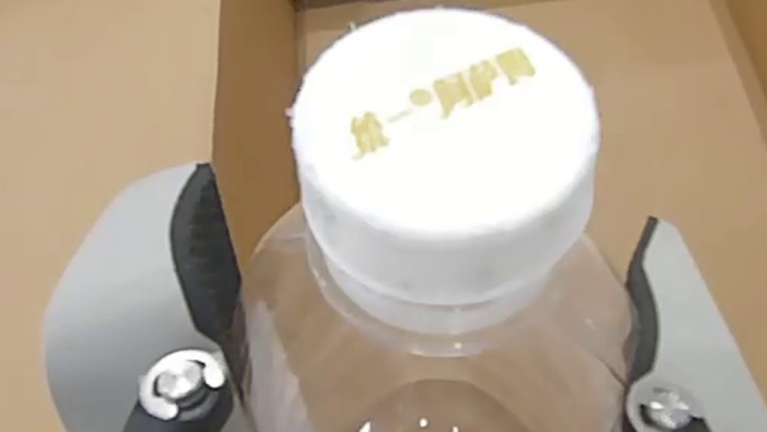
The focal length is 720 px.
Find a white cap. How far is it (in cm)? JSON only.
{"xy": [442, 133], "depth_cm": 8.2}
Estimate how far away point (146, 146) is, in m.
0.239
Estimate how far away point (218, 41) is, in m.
0.254
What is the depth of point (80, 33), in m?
0.277
